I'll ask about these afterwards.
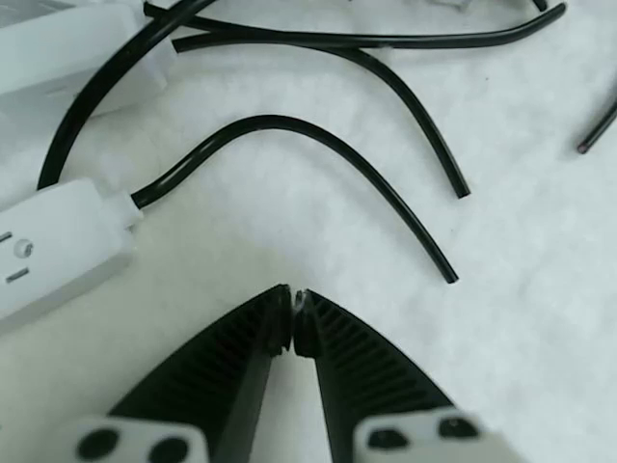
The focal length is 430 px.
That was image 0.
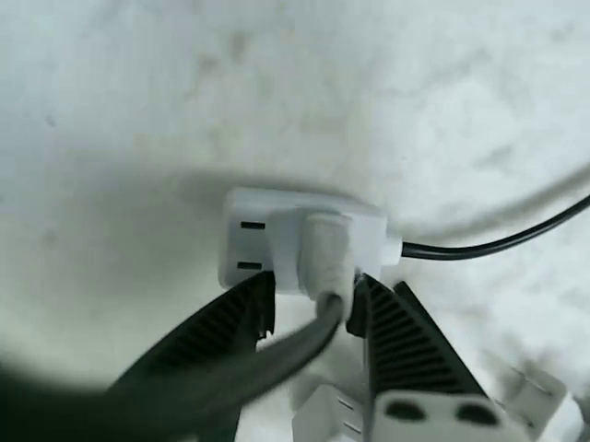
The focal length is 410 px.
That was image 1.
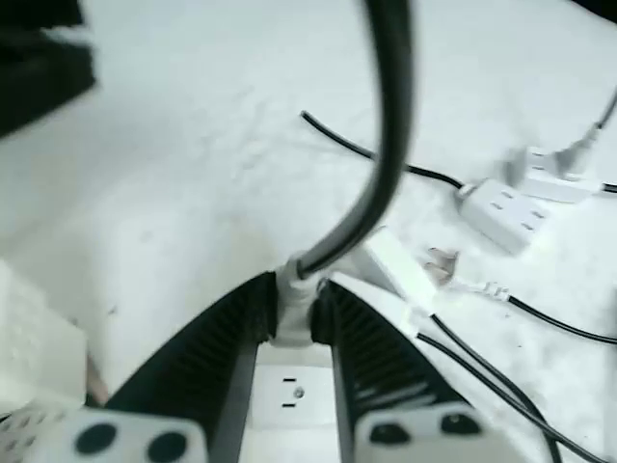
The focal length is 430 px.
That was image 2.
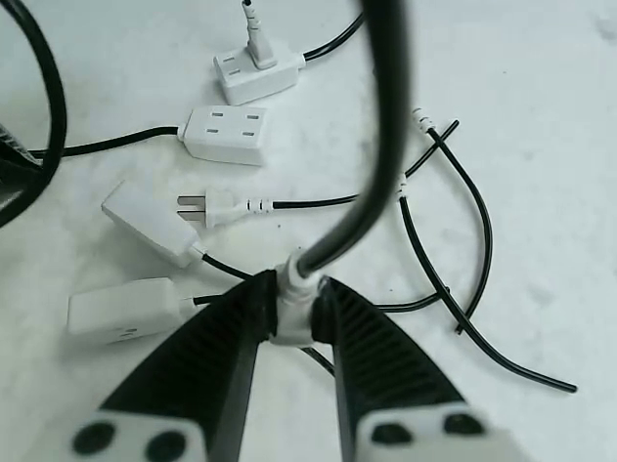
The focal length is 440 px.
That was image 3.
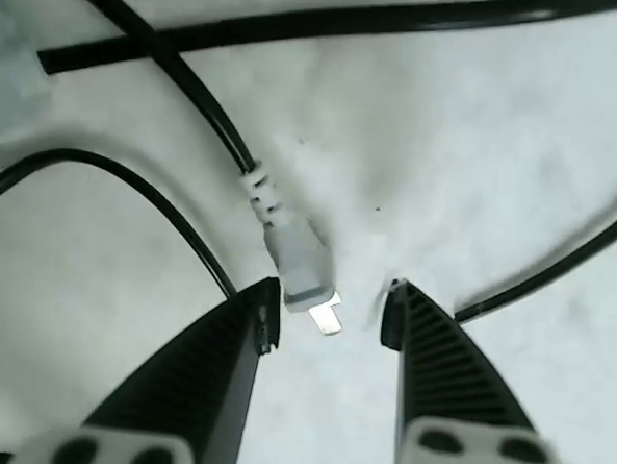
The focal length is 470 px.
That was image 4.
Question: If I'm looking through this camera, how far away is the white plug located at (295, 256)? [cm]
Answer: About 12.5 centimetres

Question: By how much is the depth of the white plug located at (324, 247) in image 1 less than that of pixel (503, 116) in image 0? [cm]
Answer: 2.5 centimetres

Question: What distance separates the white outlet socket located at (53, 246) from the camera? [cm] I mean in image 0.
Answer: About 12.4 centimetres

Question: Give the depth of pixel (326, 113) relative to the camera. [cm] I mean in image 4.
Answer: About 11.9 centimetres

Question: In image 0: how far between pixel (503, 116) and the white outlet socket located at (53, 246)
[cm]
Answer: About 14.1 centimetres

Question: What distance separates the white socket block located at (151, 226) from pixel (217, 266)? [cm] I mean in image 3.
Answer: About 3.9 centimetres

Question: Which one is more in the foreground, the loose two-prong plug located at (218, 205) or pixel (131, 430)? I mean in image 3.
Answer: Pixel (131, 430)

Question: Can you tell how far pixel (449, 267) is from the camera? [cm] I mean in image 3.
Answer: About 23.3 centimetres

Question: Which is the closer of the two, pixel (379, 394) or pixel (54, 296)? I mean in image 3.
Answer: Pixel (379, 394)

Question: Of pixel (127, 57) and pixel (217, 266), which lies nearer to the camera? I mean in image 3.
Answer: Pixel (217, 266)

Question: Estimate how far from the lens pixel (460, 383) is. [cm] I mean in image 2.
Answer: About 24.0 centimetres

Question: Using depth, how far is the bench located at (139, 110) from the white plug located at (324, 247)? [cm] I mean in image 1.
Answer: About 7.0 centimetres

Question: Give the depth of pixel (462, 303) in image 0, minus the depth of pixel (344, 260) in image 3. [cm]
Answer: -10.4 centimetres

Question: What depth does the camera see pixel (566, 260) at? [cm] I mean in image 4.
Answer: About 13.4 centimetres

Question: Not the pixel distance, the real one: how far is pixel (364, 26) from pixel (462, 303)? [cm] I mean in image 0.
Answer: About 9.5 centimetres

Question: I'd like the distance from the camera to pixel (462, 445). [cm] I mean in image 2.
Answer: About 7.1 centimetres

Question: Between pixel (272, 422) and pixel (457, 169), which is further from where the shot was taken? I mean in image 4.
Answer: Pixel (272, 422)

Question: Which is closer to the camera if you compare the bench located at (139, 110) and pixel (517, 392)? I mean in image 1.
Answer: The bench located at (139, 110)

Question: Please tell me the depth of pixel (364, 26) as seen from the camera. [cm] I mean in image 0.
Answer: About 14.3 centimetres

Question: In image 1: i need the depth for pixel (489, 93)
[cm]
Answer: About 12.9 centimetres

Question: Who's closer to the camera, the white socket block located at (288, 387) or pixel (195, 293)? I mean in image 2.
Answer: The white socket block located at (288, 387)

